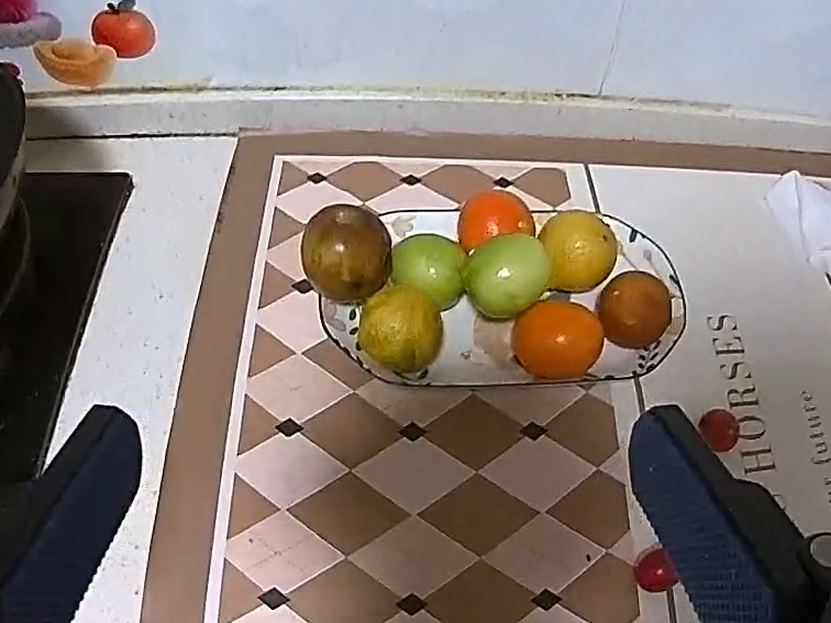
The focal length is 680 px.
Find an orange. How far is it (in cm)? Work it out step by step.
Location: (556, 336)
Edges: (511, 340), (604, 340)
Apparent size = 604 - 511 = 93 px
True size ~ 6.2 cm
Distance from the camera = focal length * true size / apparent size = 680 * 6.2 / 93 = 45.3 cm
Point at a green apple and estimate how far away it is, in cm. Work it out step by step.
Location: (508, 271)
Edges: (469, 297), (547, 250)
Apparent size = sqrt((547 - 469)**2 + (297 - 250)**2) = 91 px
True size ~ 6.0 cm
Distance from the camera = focal length * true size / apparent size = 680 * 6.0 / 91 = 44.8 cm
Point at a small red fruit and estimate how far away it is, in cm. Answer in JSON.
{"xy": [117, 29], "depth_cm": 56.0}
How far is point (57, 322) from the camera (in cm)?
48.4
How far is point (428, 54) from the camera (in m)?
0.583
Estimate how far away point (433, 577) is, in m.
0.370
